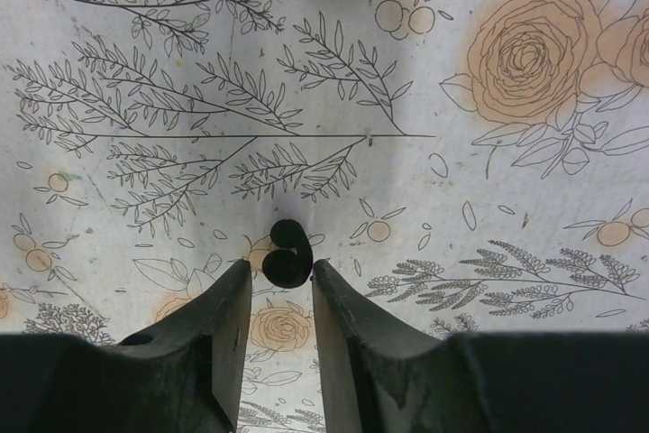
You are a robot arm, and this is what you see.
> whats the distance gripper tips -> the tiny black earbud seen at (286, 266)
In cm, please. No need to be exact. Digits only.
1
